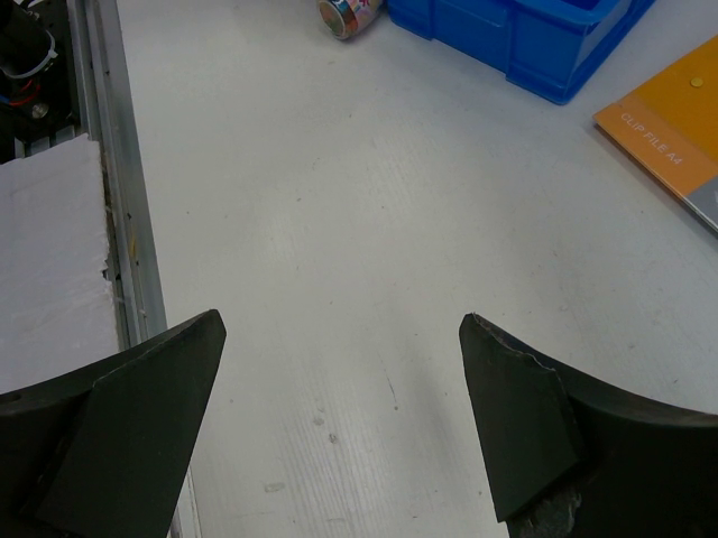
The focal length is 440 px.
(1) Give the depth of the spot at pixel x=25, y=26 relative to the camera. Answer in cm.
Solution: 44.3 centimeters.
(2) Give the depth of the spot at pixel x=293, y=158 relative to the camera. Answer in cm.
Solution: 38.3 centimeters.
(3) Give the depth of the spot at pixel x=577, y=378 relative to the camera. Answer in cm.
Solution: 9.1 centimeters.
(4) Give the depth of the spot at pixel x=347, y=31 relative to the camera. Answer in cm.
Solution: 39.8 centimeters.
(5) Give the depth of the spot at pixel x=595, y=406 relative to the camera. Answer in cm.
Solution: 7.3 centimeters.
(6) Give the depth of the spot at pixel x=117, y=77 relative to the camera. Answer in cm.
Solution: 48.6 centimeters.
